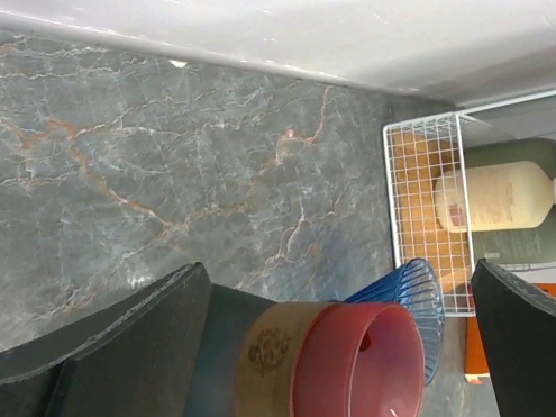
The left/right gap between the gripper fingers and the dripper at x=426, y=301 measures 7 centimeters to the right.
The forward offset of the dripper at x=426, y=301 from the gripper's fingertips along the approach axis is 11 centimeters.
